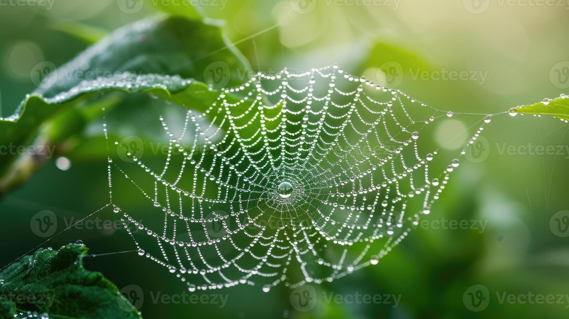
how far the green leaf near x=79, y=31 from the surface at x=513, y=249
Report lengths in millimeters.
About 183 mm, straight-line.

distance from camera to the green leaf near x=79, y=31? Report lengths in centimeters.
It's 16.9 cm away.

